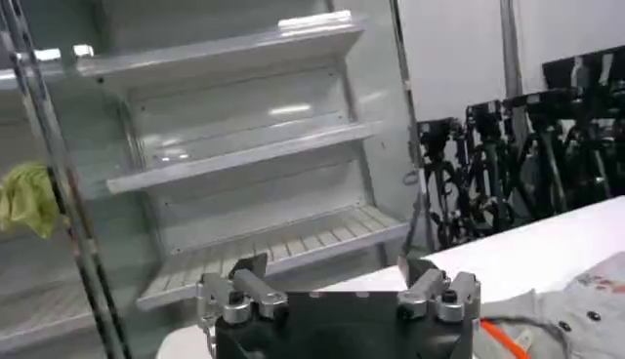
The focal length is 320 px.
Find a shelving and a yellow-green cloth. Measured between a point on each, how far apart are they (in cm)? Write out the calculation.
Shelving: pixel (225, 156), depth ≈ 97.6 cm
Yellow-green cloth: pixel (27, 197), depth ≈ 84.2 cm
Gap across the image ≈ 49.9 cm
Depth gap = 97.6 - 84.2 = 13.4 cm
Total distance = √(gap across the image² + depth gap²) = √(49.9² + 13.4²) = 51.7 cm
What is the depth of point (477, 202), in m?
1.323
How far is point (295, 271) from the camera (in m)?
1.404
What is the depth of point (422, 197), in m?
1.011
